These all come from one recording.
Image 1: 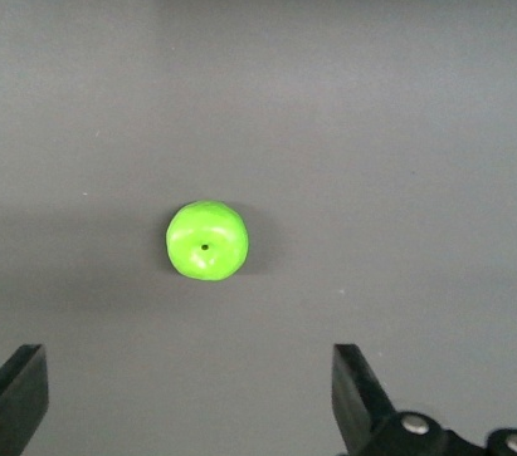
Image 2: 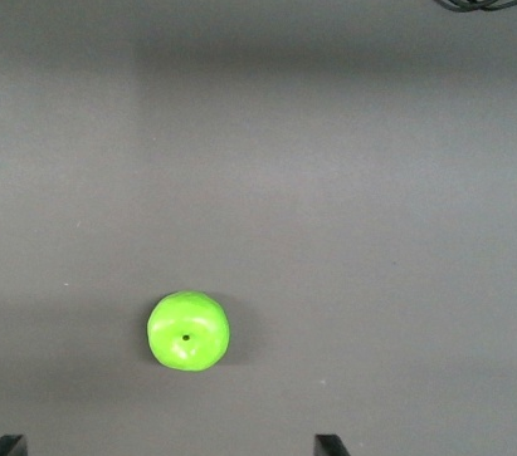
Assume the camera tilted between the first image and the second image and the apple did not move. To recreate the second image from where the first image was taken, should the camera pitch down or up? Up.
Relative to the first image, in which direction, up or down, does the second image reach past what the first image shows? Up.
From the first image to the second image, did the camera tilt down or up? Up.
